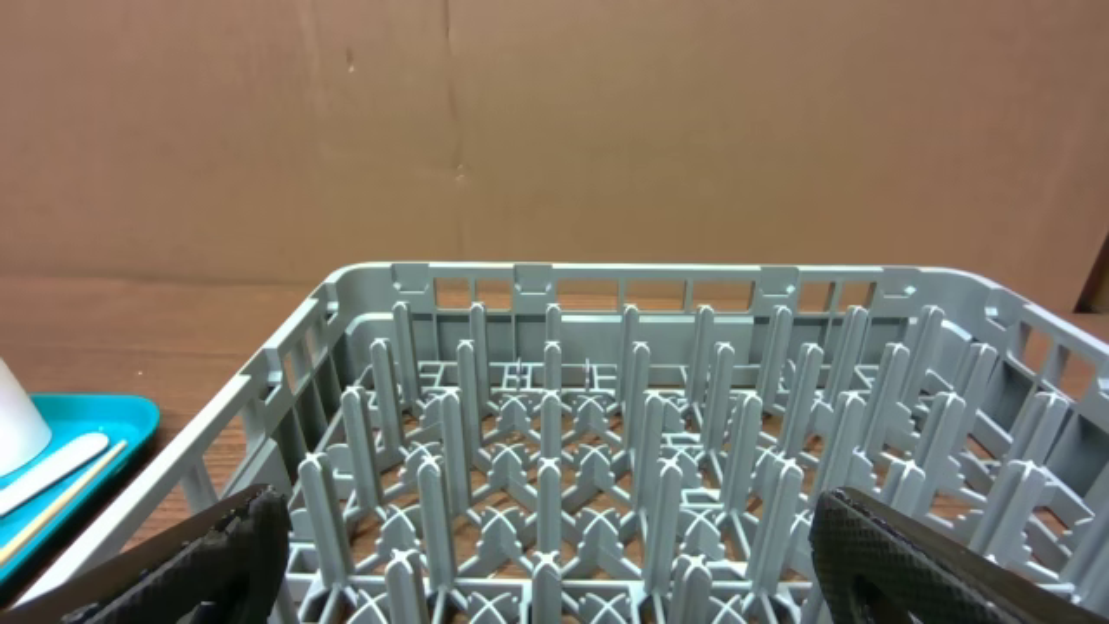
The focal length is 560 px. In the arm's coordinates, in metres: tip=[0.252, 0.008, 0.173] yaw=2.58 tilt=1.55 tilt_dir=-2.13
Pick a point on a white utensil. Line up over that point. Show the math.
White utensil: pixel (63, 472)
Going straight down, the gripper lands: below the picture
Error right in the picture ≈ -0.312 m
Error up in the picture ≈ 0.203 m
Picture right, in the arm's axes = (cos(yaw), sin(yaw)) = (cos(2.58), sin(2.58)) = (-0.846, 0.533)
Picture up, in the arm's axes = (-sin(yaw), cos(yaw)) = (-0.533, -0.846)
Move = error right × picture right + error up × picture up = -0.312 × (-0.846, 0.533) + 0.203 × (-0.533, -0.846) = (0.156, -0.338) m
New position = tip + move = (0.252, 0.008) + (0.156, -0.338) = (0.408, -0.330) m
Length of the move = √(0.156² + (-0.338)²) = 0.372 m
Already lined up (within 0.02 m)? 0.372 ≥ 0.02, so no
